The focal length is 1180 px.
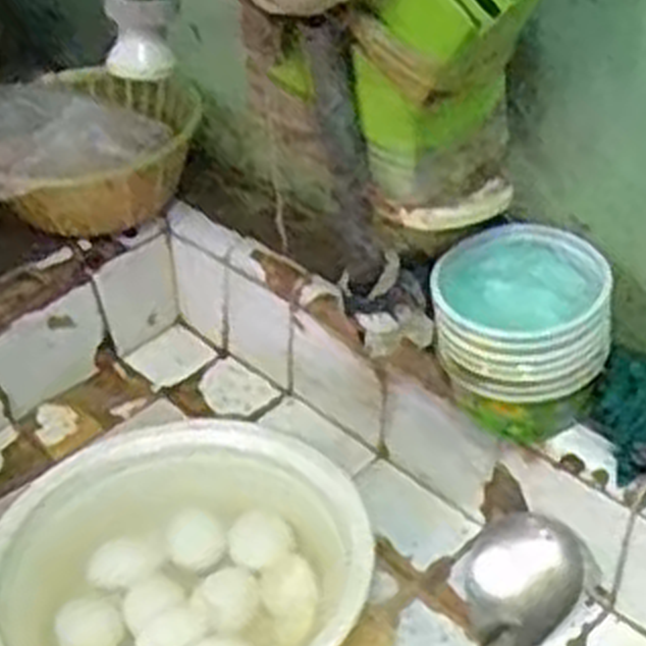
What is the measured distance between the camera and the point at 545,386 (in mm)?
770

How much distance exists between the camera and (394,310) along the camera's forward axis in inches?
29.89

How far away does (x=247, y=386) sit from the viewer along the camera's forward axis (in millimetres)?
1001

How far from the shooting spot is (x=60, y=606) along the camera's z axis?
2.522 feet

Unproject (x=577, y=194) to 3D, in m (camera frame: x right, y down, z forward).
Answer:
(0.168, -0.085, 0.775)

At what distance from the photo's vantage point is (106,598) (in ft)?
2.570

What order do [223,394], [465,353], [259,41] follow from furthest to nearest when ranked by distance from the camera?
1. [223,394]
2. [465,353]
3. [259,41]

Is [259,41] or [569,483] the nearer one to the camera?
[259,41]

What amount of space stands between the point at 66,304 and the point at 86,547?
0.864 ft

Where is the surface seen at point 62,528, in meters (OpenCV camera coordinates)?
(-0.178, 0.140, 0.803)

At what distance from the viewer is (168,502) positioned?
822mm

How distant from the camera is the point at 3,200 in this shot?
0.954m

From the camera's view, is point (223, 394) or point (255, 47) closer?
point (255, 47)

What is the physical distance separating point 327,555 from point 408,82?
0.331 meters

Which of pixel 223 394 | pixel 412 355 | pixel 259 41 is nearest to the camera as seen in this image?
pixel 259 41

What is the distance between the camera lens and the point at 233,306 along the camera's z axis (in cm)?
103.0

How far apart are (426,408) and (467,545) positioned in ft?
0.363

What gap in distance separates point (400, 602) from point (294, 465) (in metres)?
0.122

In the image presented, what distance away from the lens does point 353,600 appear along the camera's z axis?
0.726 metres

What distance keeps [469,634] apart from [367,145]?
0.342 meters

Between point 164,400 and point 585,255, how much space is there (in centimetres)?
40.5

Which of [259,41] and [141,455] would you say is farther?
[141,455]

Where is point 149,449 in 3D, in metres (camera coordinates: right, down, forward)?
(-0.125, 0.091, 0.849)
